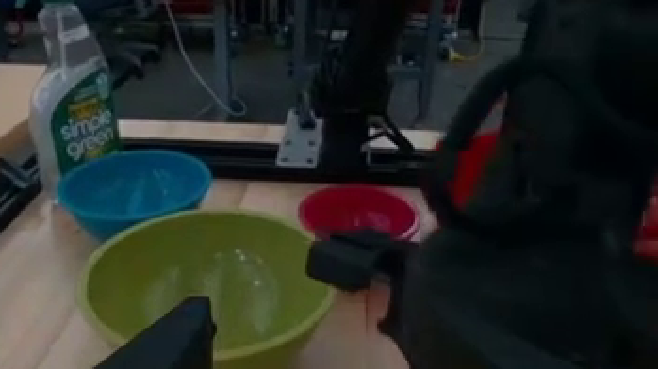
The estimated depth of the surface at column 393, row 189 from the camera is 74.7 cm.
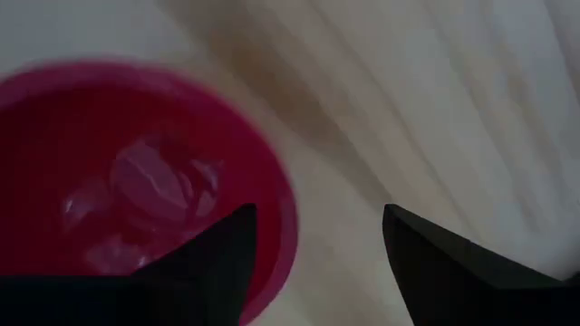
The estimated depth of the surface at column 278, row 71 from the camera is 13.6 cm.
